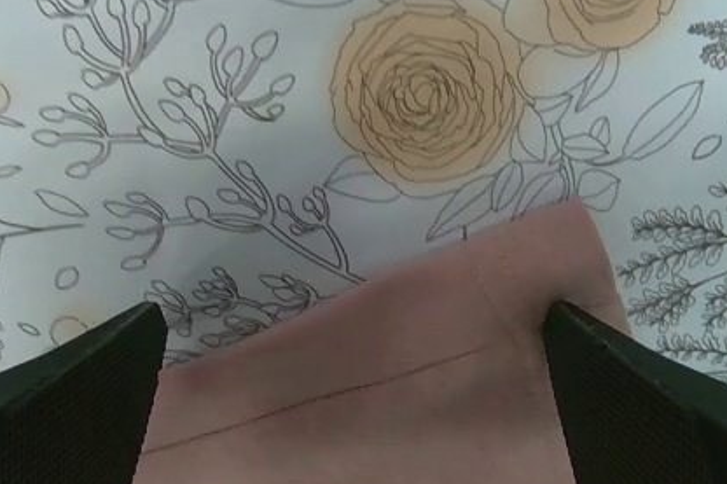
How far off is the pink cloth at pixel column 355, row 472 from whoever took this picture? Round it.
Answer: About 16 cm
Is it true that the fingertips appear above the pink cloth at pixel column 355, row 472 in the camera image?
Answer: Yes
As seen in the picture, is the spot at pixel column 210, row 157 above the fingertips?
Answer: Yes
